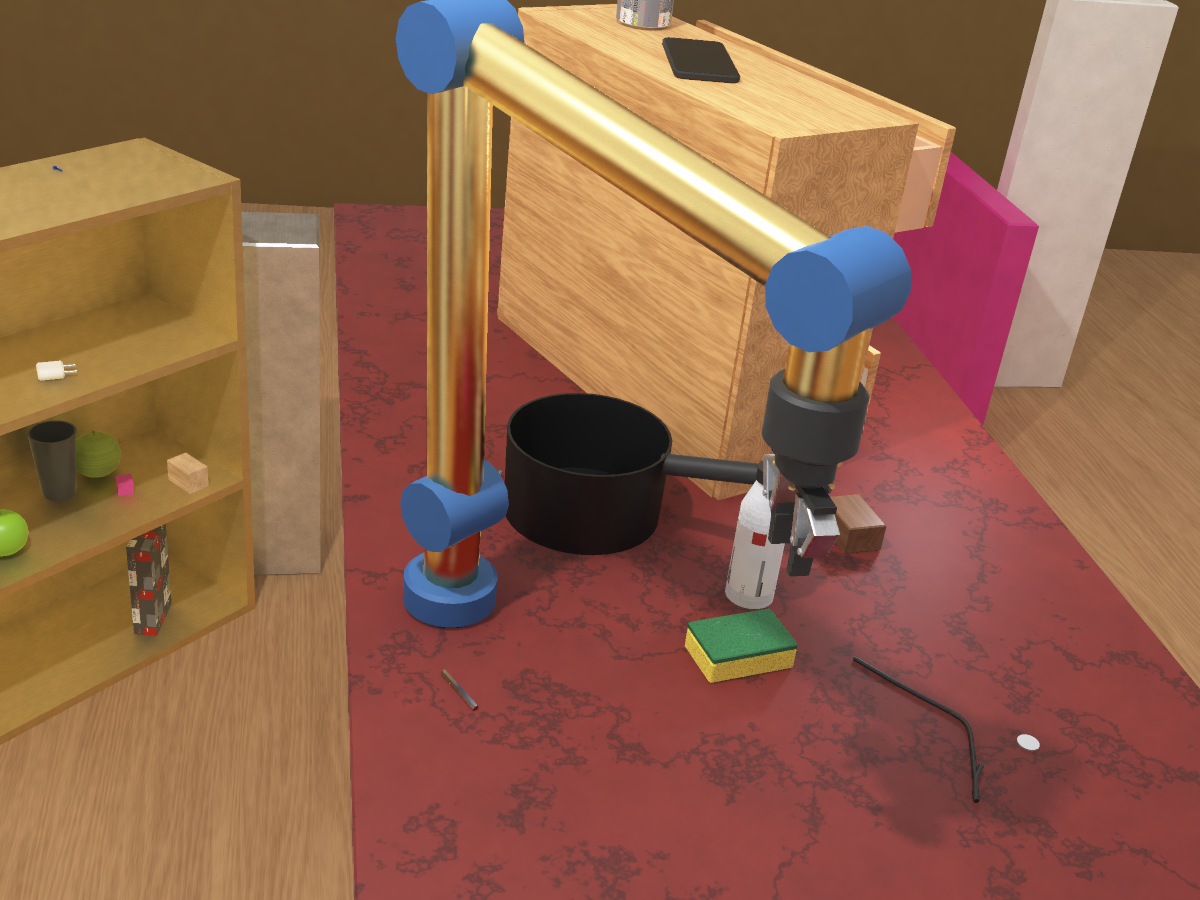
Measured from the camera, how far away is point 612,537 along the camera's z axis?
53.56 inches

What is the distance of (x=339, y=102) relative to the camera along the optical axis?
151.68 inches

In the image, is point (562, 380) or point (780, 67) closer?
point (780, 67)

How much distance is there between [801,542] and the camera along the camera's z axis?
3.058ft

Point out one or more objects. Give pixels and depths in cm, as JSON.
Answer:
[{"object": "block", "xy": [857, 525], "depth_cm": 140.4}, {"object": "pot", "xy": [595, 449], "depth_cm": 148.9}]

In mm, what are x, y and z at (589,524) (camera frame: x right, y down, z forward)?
(-10, 74, 1345)

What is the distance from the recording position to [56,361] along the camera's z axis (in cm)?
193.4

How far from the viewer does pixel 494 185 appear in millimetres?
4033

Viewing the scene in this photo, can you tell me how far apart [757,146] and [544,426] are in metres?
0.375

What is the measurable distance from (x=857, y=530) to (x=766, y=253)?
588mm

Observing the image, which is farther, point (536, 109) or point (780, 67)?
point (780, 67)

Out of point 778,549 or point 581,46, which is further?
point 581,46

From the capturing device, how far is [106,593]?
7.644 ft

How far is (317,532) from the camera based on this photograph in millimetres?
2415

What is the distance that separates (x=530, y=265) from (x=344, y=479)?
1.396 feet

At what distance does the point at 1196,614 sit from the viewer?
2638mm

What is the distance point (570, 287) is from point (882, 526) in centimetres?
49.1

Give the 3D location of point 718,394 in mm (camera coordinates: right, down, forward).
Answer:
(125, -59, 1435)
